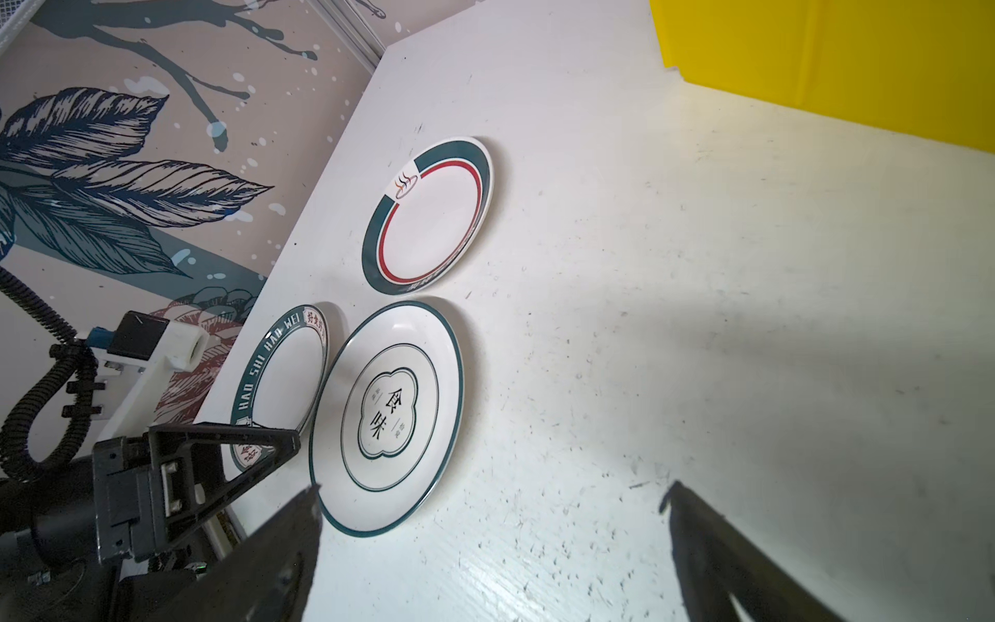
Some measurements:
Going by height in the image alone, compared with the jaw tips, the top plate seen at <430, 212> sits higher.
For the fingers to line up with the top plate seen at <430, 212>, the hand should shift 0.068 m to the left.
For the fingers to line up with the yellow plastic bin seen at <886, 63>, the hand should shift 0.187 m to the right.
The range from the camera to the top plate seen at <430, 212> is 0.385 m.
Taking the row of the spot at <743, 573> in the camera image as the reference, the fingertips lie above it.
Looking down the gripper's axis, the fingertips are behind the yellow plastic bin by 0.132 m.
